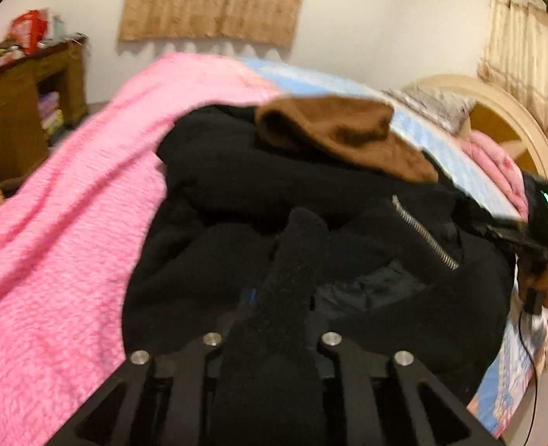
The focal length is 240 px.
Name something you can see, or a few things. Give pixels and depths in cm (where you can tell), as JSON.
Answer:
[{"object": "pink blanket", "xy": [65, 221]}, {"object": "beige curtain", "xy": [212, 3]}, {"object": "curved wooden headboard", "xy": [513, 124]}, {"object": "black jacket", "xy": [240, 186], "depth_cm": 17.2}, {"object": "metal zipper", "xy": [423, 234]}, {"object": "cluttered wooden counter", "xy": [14, 109]}]

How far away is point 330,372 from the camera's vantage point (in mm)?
66

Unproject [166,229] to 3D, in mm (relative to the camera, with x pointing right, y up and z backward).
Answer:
(-75, -4, -153)

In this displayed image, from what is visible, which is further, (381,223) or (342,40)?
(342,40)

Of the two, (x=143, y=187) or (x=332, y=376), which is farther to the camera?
(x=143, y=187)

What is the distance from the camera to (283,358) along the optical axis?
2.85 inches

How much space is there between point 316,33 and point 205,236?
2.39 metres

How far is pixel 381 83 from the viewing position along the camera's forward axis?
72.91 inches

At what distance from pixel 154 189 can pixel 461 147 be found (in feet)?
4.30

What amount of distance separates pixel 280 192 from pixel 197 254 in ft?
0.25

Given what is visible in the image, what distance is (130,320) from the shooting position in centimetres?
10.7

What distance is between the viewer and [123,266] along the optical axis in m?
0.15

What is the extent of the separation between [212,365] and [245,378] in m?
0.01

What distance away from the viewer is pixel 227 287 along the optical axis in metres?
0.13

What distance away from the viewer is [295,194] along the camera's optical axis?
0.578 ft

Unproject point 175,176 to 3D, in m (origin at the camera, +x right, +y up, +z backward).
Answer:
(-0.079, 0.038, -0.176)

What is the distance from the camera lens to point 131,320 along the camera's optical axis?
0.11m
